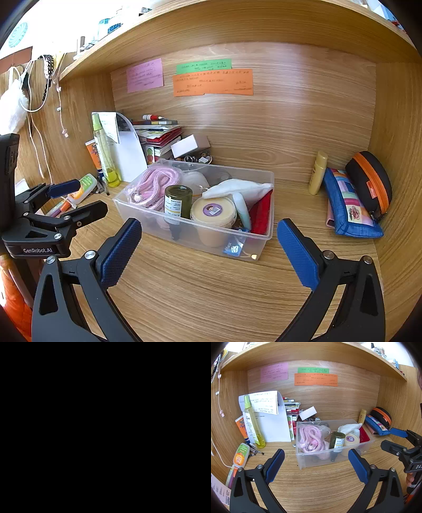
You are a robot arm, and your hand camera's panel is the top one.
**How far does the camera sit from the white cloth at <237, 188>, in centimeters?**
~24.2 centimeters

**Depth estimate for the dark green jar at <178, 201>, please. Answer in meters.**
~0.220 meters

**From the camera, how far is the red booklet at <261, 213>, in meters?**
~0.227 meters

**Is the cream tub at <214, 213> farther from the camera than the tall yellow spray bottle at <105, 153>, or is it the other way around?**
the tall yellow spray bottle

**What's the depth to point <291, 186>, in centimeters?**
~37.4 centimeters

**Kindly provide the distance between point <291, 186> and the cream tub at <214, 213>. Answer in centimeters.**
~24.9 centimeters

